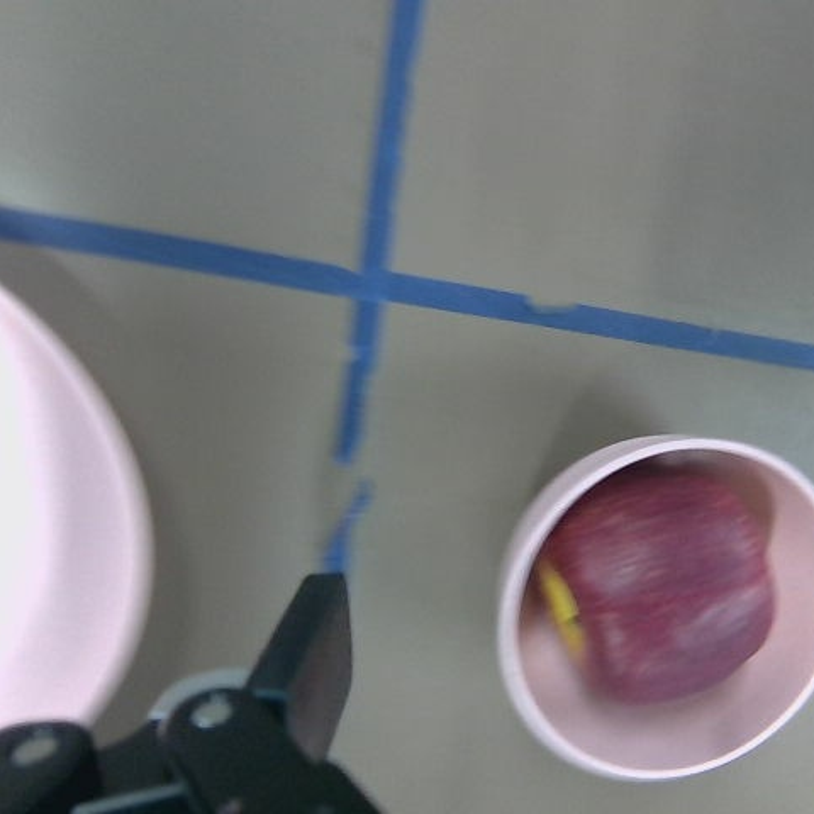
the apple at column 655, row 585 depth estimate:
24.4 cm
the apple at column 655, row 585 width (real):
7.3 cm
